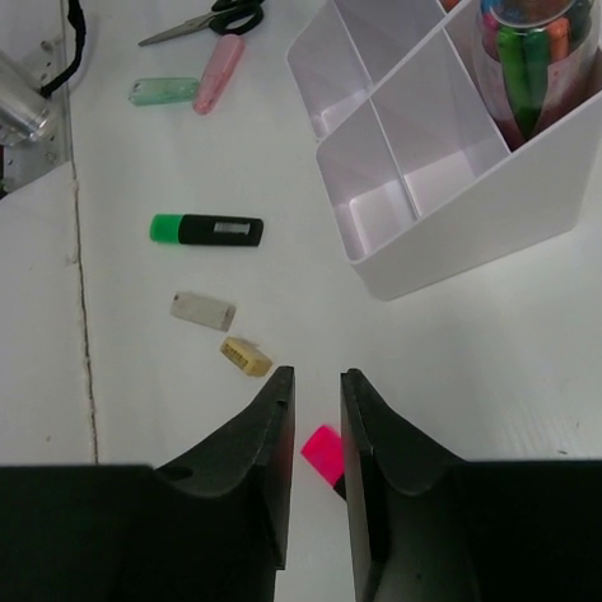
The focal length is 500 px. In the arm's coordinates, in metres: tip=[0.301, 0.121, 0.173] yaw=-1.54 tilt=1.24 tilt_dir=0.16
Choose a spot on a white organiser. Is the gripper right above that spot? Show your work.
White organiser: at (387, 47)
Spot straight below the gripper: (425, 443)
Error right in the image ≈ 0.001 m
Error up in the image ≈ 0.293 m
Image right, in the arm's axes = (cos(yaw), sin(yaw)) = (cos(-1.54), sin(-1.54)) = (0.031, -1.000)
Image up, in the arm's axes = (-sin(yaw), cos(yaw)) = (1.000, 0.031)
Move = error right × image right + error up × image up = 0.001 × (0.031, -1.000) + 0.293 × (1.000, 0.031) = (0.293, 0.008) m
Goal = tip + move = (0.301, 0.121) + (0.293, 0.008) = (0.594, 0.129) m
Distance to move = √(0.293² + 0.008²) = 0.293 m
Lined up (within 0.02 m)? 0.293 ≥ 0.02, so no
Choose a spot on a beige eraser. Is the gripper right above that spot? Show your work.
Beige eraser: at (241, 350)
Spot straight below the gripper: (425, 443)
Error right in the image ≈ -0.123 m
Error up in the image ≈ 0.069 m
Image right, in the arm's axes = (cos(yaw), sin(yaw)) = (cos(-1.54), sin(-1.54)) = (0.031, -1.000)
Image up, in the arm's axes = (-sin(yaw), cos(yaw)) = (1.000, 0.031)
Move = error right × image right + error up × image up = -0.123 × (0.031, -1.000) + 0.069 × (1.000, 0.031) = (0.065, 0.125) m
Goal = tip + move = (0.301, 0.121) + (0.065, 0.125) = (0.366, 0.246) m
Distance to move = √(0.065² + 0.125²) = 0.141 m
Lined up (within 0.02 m)? 0.141 ≥ 0.02, so no
